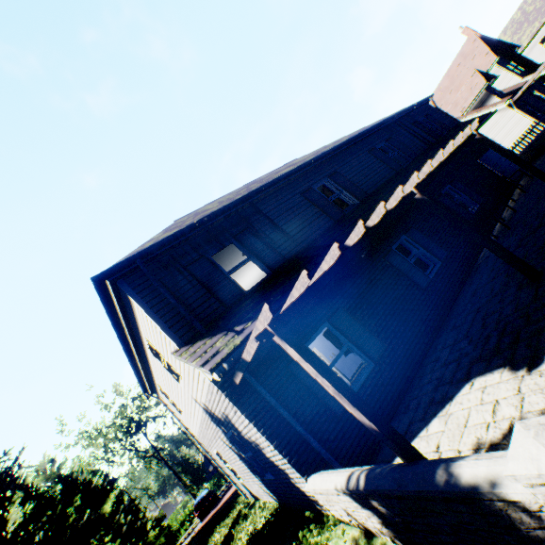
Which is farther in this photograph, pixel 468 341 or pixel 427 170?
pixel 427 170

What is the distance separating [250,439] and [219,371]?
288 cm

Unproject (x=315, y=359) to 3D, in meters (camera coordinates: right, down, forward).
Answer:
(0.53, 1.08, 3.72)

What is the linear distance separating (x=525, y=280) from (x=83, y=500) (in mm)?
24192

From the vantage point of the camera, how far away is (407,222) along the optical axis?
11.1 metres

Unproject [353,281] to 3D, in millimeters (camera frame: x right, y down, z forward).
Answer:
(2383, 267, 8861)

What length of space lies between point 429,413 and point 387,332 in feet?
9.00

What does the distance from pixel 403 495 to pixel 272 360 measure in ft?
12.9

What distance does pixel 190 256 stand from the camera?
26.4 feet

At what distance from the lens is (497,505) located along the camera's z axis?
2283 mm

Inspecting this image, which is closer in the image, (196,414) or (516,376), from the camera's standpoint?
(516,376)

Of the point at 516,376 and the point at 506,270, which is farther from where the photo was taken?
the point at 506,270

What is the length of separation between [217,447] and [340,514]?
726 centimetres

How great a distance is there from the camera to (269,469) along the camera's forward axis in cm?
730

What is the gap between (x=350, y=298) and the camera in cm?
848

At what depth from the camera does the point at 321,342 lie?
14.2 meters

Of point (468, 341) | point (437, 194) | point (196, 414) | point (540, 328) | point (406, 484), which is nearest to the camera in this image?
point (406, 484)

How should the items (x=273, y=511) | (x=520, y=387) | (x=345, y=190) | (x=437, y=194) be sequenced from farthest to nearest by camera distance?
(x=437, y=194)
(x=345, y=190)
(x=273, y=511)
(x=520, y=387)

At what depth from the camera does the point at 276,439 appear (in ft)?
19.7

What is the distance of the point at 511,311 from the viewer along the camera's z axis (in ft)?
19.0

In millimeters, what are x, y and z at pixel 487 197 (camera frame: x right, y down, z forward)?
(9771, -3411, 13574)

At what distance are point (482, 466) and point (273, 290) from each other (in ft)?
17.2

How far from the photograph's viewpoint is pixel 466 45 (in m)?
32.2
